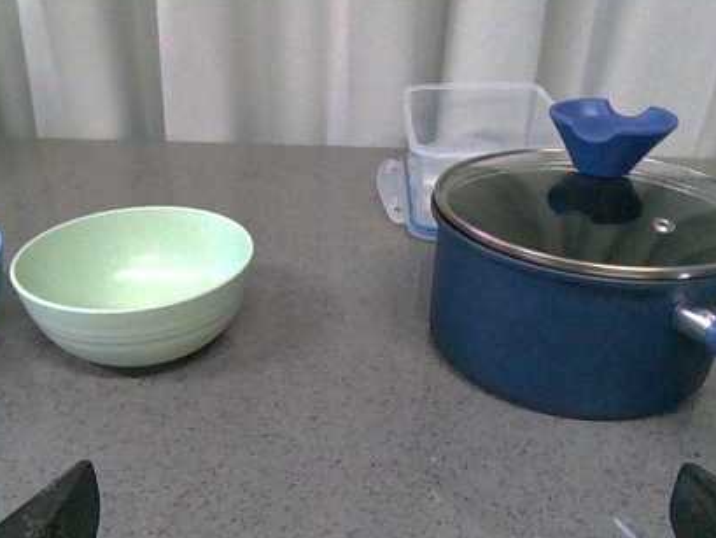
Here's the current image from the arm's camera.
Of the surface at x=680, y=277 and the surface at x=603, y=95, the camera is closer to the surface at x=680, y=277.
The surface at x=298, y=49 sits 75.2 centimetres from the camera.
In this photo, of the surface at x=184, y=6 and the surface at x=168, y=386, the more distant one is the surface at x=184, y=6.
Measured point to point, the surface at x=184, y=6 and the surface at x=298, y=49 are 12.3 centimetres apart.
